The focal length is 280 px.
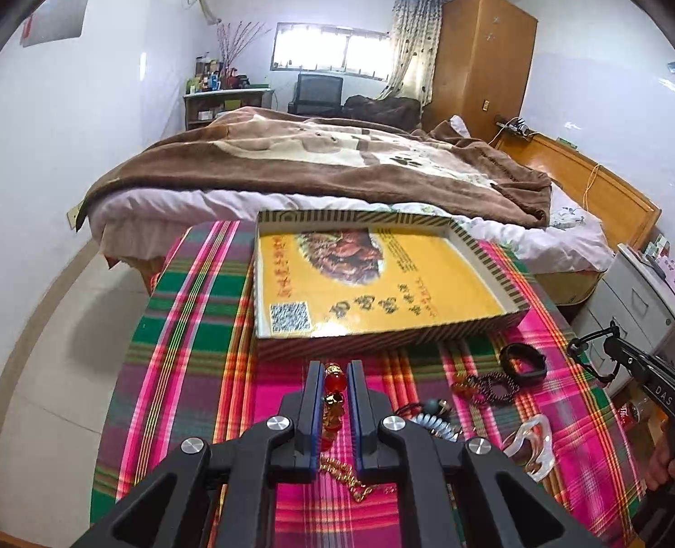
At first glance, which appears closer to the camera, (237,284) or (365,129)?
(237,284)

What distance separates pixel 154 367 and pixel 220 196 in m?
0.461

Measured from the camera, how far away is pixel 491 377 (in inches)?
9.50

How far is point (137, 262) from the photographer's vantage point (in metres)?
0.573

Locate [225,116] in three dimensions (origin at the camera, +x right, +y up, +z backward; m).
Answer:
(-0.657, 0.956, -1.381)

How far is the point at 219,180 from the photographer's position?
603 millimetres

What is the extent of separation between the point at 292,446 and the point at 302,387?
0.166 metres

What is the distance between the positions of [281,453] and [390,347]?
210 mm

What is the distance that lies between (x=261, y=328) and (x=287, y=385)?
6.8cm

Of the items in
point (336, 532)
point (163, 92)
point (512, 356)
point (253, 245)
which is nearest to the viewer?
point (336, 532)

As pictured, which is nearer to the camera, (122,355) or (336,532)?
(336,532)

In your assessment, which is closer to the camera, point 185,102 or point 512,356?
point 512,356

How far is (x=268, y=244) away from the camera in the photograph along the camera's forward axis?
376mm

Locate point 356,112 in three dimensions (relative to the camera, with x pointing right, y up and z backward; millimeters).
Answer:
(165, 1402, -2130)

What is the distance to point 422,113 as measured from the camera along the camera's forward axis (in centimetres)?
232.9

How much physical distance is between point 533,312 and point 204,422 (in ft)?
1.444

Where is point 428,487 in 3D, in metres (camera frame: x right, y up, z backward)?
(0.019, -0.045, -0.044)

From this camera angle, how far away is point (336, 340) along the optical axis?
0.231 metres

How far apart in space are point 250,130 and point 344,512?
3.795 ft

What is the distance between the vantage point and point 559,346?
0.293m

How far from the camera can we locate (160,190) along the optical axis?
534 millimetres

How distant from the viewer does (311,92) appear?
221.4cm

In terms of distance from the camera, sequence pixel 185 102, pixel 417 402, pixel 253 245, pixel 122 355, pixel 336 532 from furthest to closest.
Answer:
pixel 185 102 > pixel 122 355 > pixel 253 245 > pixel 417 402 > pixel 336 532
